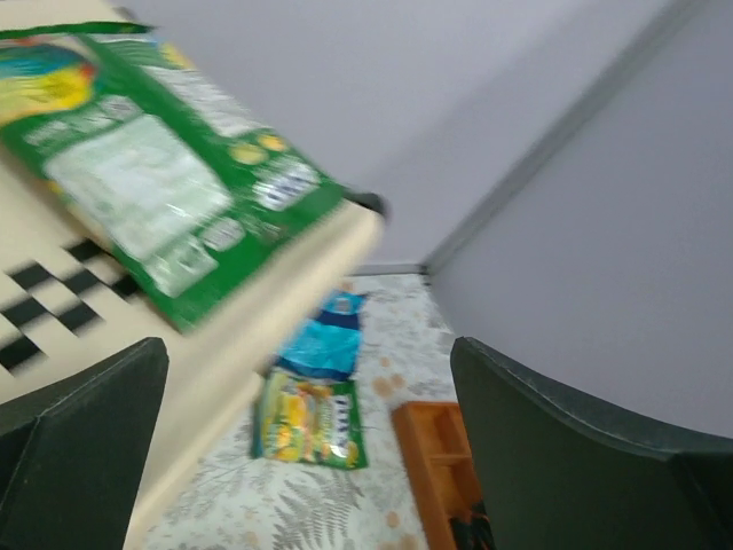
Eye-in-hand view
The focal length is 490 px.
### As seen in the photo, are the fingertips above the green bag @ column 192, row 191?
No.

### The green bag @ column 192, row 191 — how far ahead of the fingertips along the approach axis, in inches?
Roughly 3.6 inches ahead of the tips.

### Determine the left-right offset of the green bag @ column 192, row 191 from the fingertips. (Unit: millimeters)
Looks like 54 millimeters to the left.

